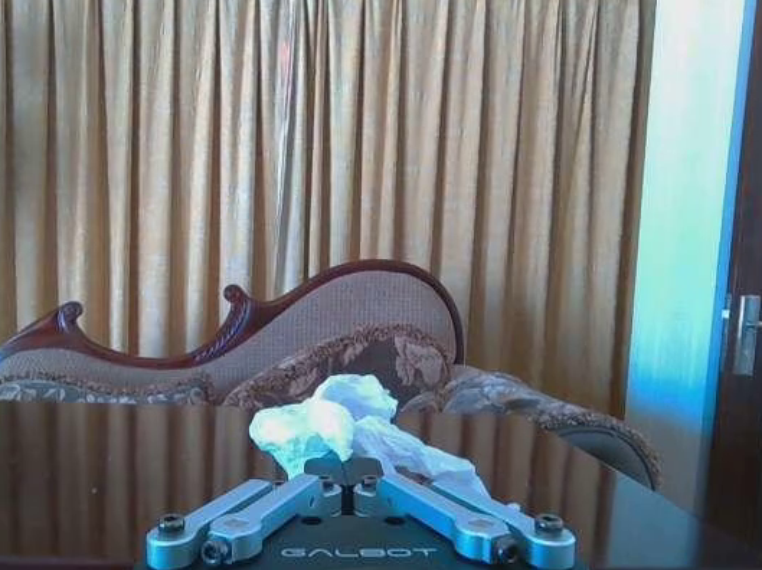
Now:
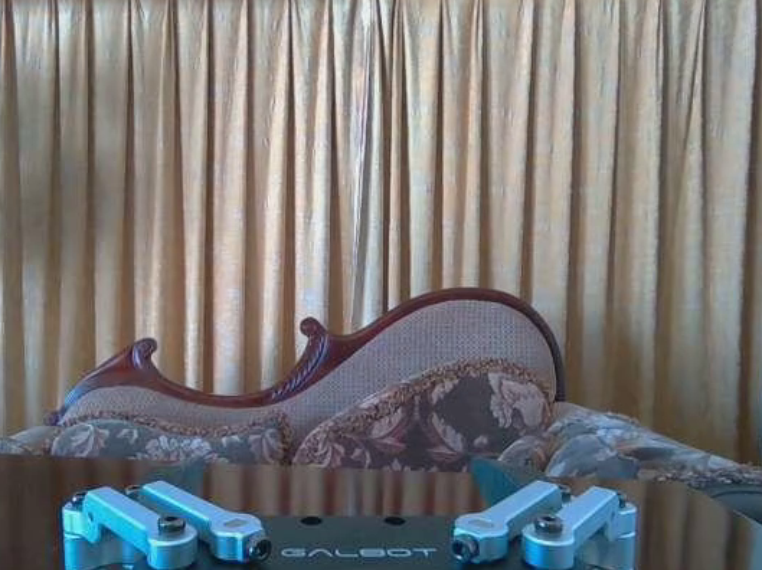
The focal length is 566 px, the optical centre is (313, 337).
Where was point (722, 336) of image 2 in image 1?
[601, 308]
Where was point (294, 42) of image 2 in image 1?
[221, 12]
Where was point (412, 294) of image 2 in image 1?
[331, 264]
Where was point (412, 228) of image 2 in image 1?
[333, 201]
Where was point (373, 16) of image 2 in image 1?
out of view
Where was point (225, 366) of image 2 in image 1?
[150, 330]
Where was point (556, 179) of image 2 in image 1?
[465, 161]
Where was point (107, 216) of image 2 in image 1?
[28, 178]
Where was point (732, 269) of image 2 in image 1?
[611, 250]
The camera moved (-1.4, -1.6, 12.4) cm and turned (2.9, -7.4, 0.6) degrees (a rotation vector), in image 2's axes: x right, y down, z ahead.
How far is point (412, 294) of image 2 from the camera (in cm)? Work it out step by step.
Match in image 1: (331, 264)
Lens distortion: small
Corrected for the turn = (331, 264) rotated by (-2.9, 7.4, -0.6) degrees = (404, 292)
Parallax in x = 404 - 412 = -8 px, too small to triangulate
Estimated depth ≈ 234.8 cm
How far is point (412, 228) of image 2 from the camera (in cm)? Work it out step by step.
Match in image 1: (333, 201)
Lens distortion: small
Corrected for the turn = (333, 201) rotated by (-2.9, 7.4, -0.6) degrees = (405, 229)
Parallax in x = 405 - 412 = -7 px, too small to triangulate
Estimated depth ≈ 234.1 cm
